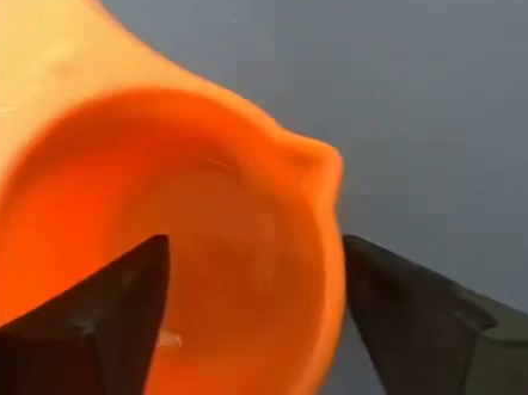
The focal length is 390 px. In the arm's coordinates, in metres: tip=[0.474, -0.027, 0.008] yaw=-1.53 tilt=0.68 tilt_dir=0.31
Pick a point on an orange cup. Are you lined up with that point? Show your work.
Orange cup: at (128, 154)
Going straight down, the gripper lands at: (259, 254)
Error right in the image: about -0.036 m
Error up in the image: about 0.027 m
Image right, in the arm's axes = (cos(yaw), sin(yaw)) = (cos(-1.53), sin(-1.53)) = (0.041, -0.999)
Image up, in the arm's axes = (-sin(yaw), cos(yaw)) = (0.999, 0.041)
Move = error right * image right + error up * image up = -0.036 * (0.041, -0.999) + 0.027 * (0.999, 0.041) = (0.025, 0.037) m
Goal = tip + move = (0.474, -0.027) + (0.025, 0.037) = (0.499, 0.010) m
Distance to move = sqrt(0.025^2 + 0.037^2) = 0.045 m
Lined up (within 0.02 m)? 0.045 >= 0.02, so no
